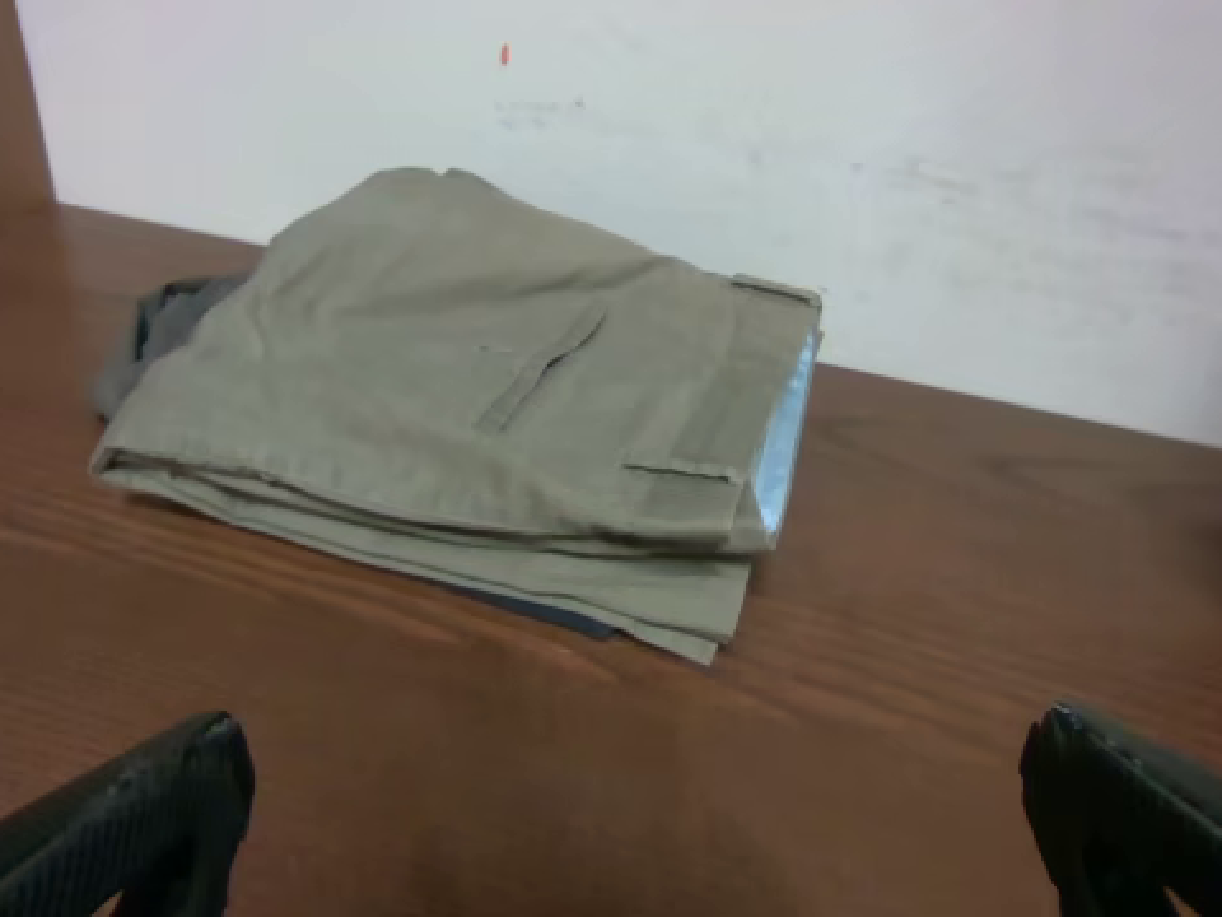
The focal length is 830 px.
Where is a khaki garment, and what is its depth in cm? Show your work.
Pixel: (467, 398)
Edge pixels: (214, 309), (752, 466)
Apparent span = √((752 - 214)² + (466 - 309)²) = 560 px
Real span ≈ 26.0 cm
Depth = focal length · real span / apparent span = 830 · 26.0 / 560 = 38.5 cm
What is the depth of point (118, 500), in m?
0.36
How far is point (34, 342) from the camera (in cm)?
46.5
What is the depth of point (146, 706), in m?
0.28
